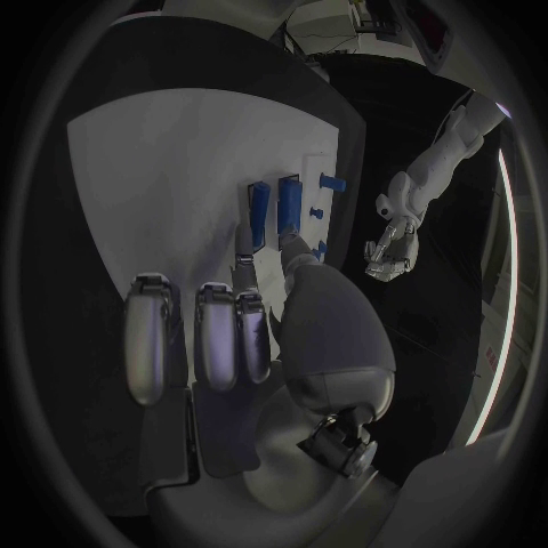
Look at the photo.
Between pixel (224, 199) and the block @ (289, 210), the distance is 6.5 cm.
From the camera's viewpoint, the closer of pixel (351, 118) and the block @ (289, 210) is the block @ (289, 210).
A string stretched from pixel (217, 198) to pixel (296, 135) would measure 12.5 cm.
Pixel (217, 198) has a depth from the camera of 11.3 cm.
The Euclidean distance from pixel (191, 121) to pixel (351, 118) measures 43.6 cm.
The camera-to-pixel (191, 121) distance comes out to 7.5 cm.
